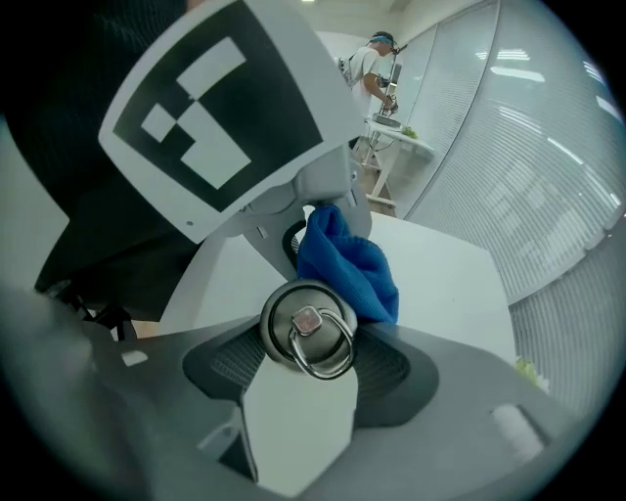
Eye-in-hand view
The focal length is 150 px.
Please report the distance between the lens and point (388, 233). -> Somewhere near 293 mm.
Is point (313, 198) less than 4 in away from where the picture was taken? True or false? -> True
